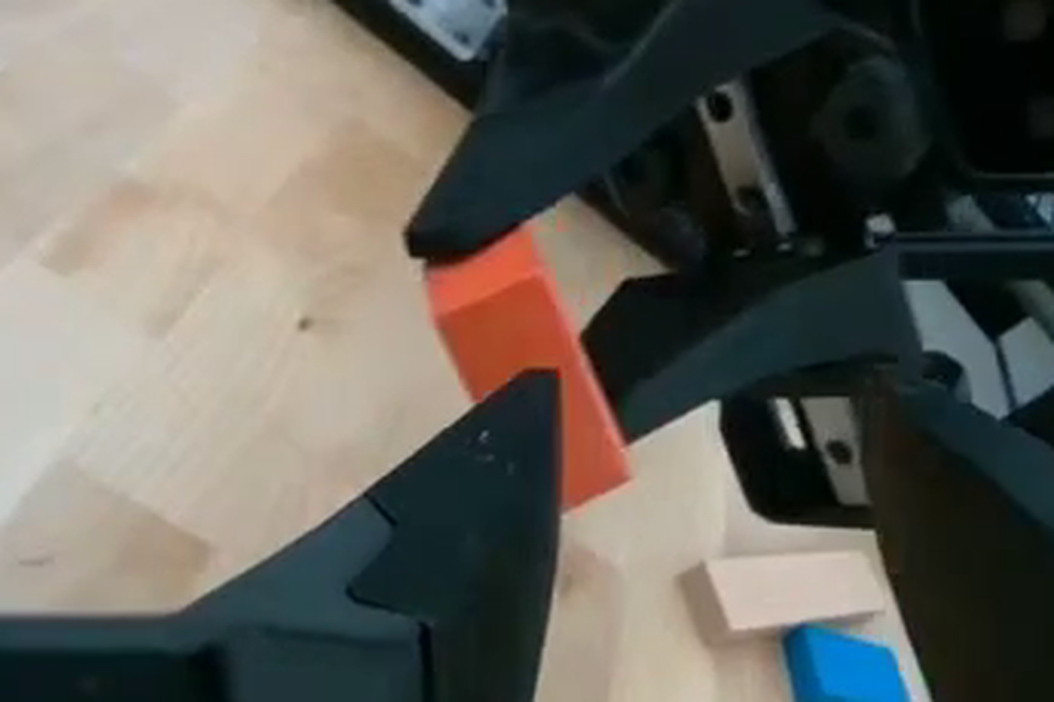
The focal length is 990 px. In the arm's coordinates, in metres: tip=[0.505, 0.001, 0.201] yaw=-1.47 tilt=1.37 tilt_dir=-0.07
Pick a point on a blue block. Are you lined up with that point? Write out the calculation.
Blue block: pixel (844, 676)
Spot straight below the gripper: below the picture
Gap right in the picture ≈ 0.253 m
Gap up in the picture ≈ 0.155 m
Picture right, in the arm's axes = (cos(yaw), sin(yaw)) = (cos(-1.47), sin(-1.47)) = (0.101, -0.995)
Picture up, in the arm's axes = (-sin(yaw), cos(yaw)) = (0.995, 0.101)
Move = gap right · picture right + gap up · picture up = 0.253 · (0.101, -0.995) + 0.155 · (0.995, 0.101) = (0.180, -0.236) m
Goal = tip + move = (0.505, 0.001) + (0.180, -0.236) = (0.685, -0.235) m
Length of the move = √(0.180² + (-0.236)²) = 0.297 m
Lined up (within 0.02 m)? 0.297 ≥ 0.02, so no
